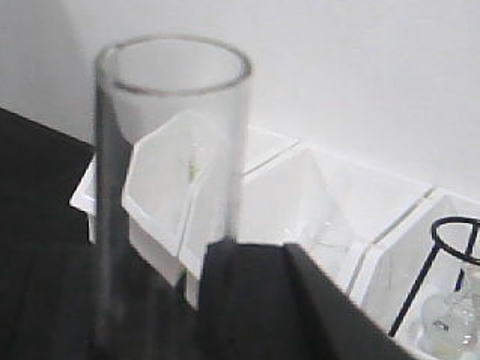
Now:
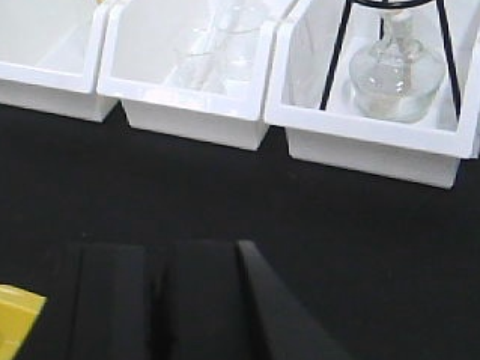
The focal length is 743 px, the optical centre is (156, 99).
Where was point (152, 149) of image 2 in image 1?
hidden
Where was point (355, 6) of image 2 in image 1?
[441, 253]
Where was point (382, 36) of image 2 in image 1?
[459, 289]
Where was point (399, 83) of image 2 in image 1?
[467, 336]
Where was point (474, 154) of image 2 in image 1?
out of view
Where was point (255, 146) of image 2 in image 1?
hidden
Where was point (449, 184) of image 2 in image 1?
out of view
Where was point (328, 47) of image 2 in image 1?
[405, 285]
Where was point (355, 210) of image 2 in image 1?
out of view
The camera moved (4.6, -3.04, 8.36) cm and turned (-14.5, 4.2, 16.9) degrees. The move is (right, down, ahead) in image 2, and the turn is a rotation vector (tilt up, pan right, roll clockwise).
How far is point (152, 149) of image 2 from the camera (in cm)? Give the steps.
Match in image 1: hidden, so can't triangulate
Depth ≈ 67.3 cm
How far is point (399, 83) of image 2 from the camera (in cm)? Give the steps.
Match in image 1: (467, 336)
Lens distortion: small
With the camera's turn undone = (467, 336) rotated by (14.5, -4.2, -16.9) degrees = (422, 54)
Parallax in y = 54 − 83 = -29 px
Pixels from centre = 54 − 99 = -45 px
Depth = (focal length × move down − pixels from centre × move ahead) / parallax = (743 × (-3.04) − (-45) × 8.36) / (-29) = (-2258.72 − (-376.2)) / (-29) = -1882.52 / (-29) = 64.9 cm
